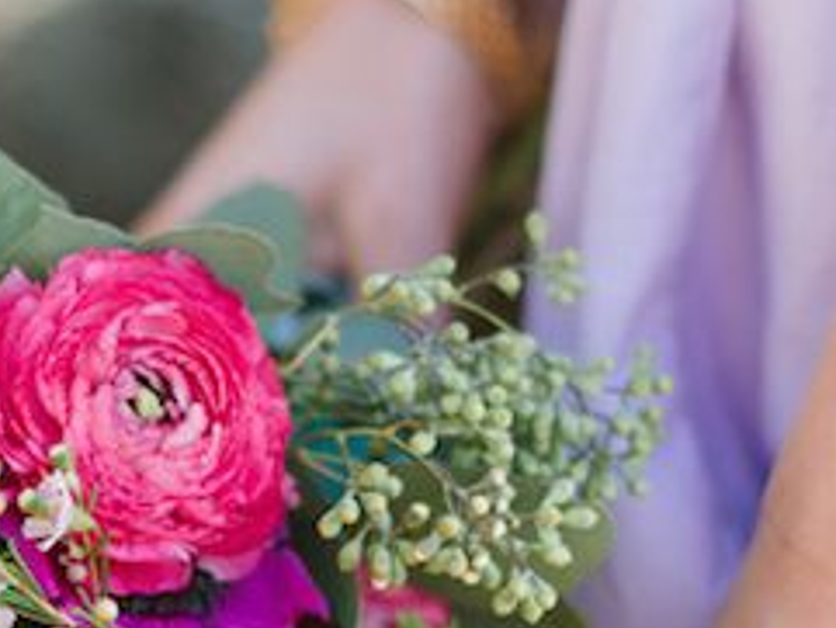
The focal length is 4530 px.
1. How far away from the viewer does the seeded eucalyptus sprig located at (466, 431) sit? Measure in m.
roughly 0.893 metres
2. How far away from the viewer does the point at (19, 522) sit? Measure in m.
roughly 0.868 metres
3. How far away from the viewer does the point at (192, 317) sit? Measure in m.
roughly 0.867 metres
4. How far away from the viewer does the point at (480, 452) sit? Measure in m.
roughly 0.892 metres
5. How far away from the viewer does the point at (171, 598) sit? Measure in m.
roughly 0.887 metres
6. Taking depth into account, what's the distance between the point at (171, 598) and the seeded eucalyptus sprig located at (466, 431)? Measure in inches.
roughly 2.6 inches
